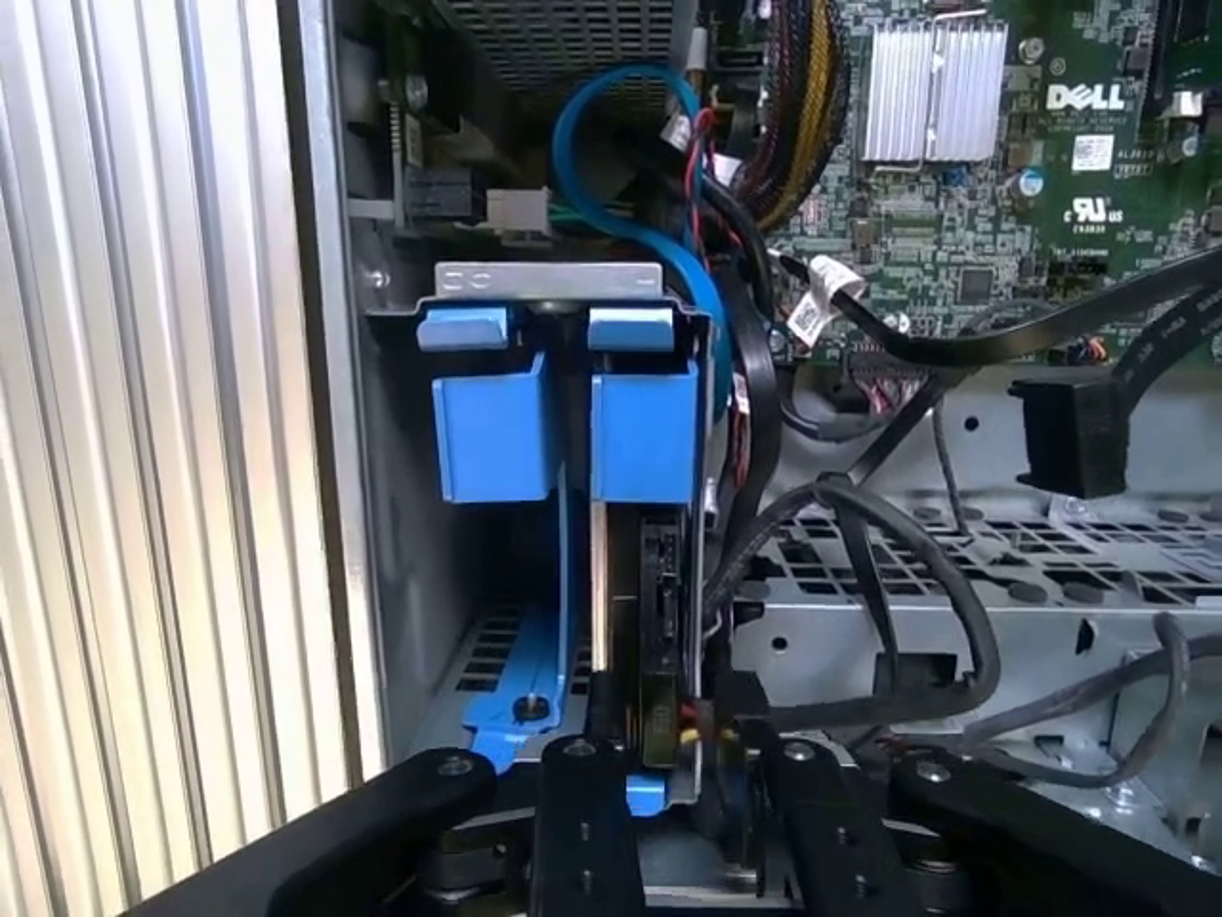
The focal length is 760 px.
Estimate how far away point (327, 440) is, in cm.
14.3
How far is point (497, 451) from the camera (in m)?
0.154
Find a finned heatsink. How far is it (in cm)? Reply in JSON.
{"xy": [936, 71], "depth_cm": 24.8}
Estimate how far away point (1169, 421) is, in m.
0.293
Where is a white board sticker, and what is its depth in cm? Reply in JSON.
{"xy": [1093, 148], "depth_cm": 25.9}
